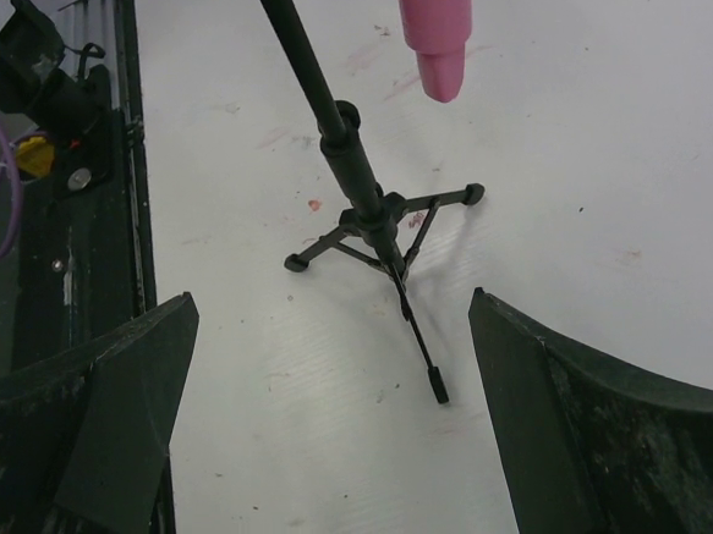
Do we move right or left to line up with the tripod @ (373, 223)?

Right

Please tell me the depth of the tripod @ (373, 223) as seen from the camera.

0.274 m

